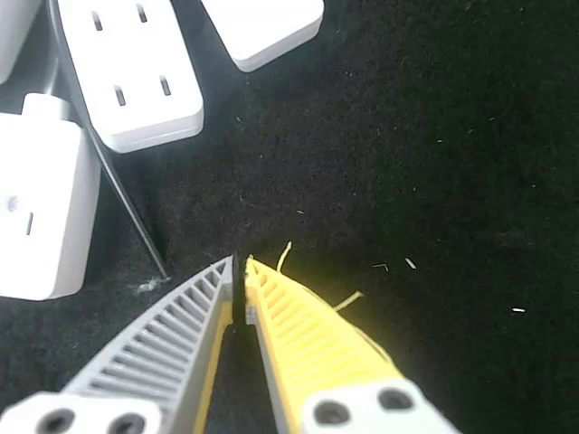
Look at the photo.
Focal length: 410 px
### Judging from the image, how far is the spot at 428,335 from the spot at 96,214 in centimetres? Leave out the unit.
11.9

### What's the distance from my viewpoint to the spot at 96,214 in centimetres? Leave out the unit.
13.9

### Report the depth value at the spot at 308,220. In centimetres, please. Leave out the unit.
14.2

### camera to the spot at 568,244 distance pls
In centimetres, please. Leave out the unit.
14.1

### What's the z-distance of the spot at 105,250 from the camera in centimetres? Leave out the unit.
13.9

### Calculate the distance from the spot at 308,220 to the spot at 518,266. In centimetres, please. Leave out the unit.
7.3

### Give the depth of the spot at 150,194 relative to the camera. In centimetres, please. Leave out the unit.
14.1

